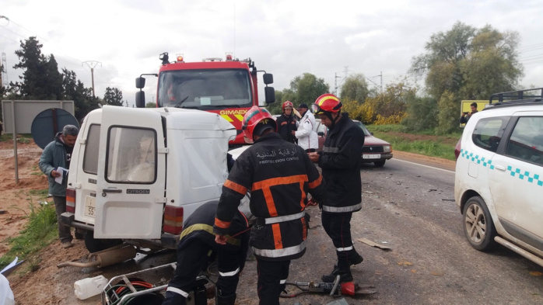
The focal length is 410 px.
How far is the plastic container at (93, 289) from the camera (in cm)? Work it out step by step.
Edge pixels: (74, 292), (107, 281)
Physical span ≈ 37.2 cm
Span in the image = √((107 - 74)² + (292 - 281)²) = 35 px
Distance from the camera = focal length × physical span / span in the image = 410 × 37.2 / 35 = 435.8 cm
